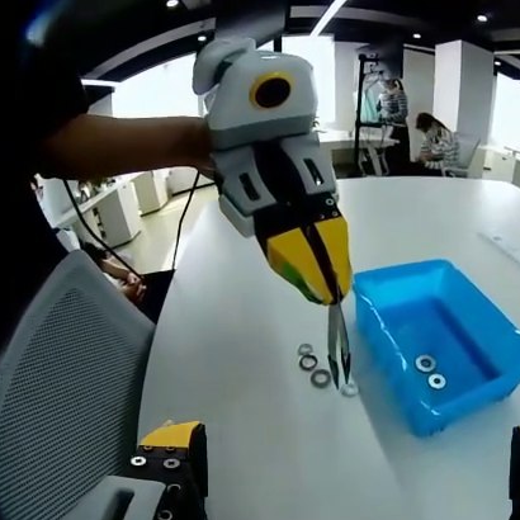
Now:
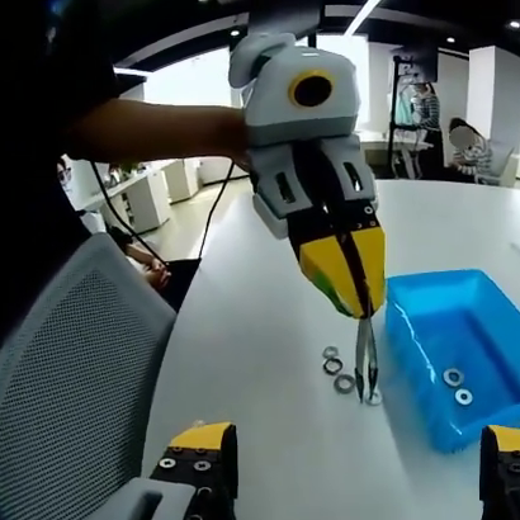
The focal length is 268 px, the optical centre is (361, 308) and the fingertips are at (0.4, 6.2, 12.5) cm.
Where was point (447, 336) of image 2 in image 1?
[417, 325]
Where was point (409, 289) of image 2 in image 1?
[377, 283]
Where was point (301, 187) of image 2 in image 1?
[264, 185]
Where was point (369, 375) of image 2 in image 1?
[342, 360]
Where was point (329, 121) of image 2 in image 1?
[288, 120]
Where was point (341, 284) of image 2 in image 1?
[309, 273]
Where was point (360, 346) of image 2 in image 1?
[332, 332]
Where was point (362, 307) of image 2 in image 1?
[331, 293]
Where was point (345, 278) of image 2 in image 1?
[312, 267]
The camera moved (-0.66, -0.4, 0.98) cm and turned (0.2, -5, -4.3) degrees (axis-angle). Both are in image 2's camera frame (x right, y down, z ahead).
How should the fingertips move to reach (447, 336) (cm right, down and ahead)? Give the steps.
In image 1: (417, 325)
Lens distortion: small
With the camera's turn undone = (417, 325) rotated by (-0.2, 5, 4.3) degrees = (440, 331)
Shift in x = 440 − 447 = -7 px, too small to triangulate
Estimated depth ≈ 27.3 cm
Right of the camera ≈ 9.0 cm
Down from the camera ≈ 3.0 cm
From the fingertips = (right, down, depth) − fingertips = (9.0, 3.0, 27.3) − (0.4, 6.2, 12.5) = (8.6, -3.2, 14.8) cm
Would closing now pinch that exact spot? no
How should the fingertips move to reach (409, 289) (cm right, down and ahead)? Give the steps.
In image 1: (377, 283)
Lens distortion: small
With the camera's turn undone = (377, 283) rotated by (-0.2, 5, 4.3) degrees = (402, 286)
Shift in x = 402 − 409 = -7 px, too small to triangulate
Estimated depth ≈ 27.0 cm
Right of the camera = (x − centre x) × depth / focal length = (409 − 361) × 27.0 / 268 = 4.8 cm
Down from the camera = (y − centre y) × depth / focal length = (289 − 308) × 27.0 / 268 = -1.9 cm
From the fingertips = (right, down, depth) − fingertips = (4.8, -1.9, 27.0) − (0.4, 6.2, 12.5) = (4.4, -8.1, 14.5) cm
Would closing now pinch that exact spot? no
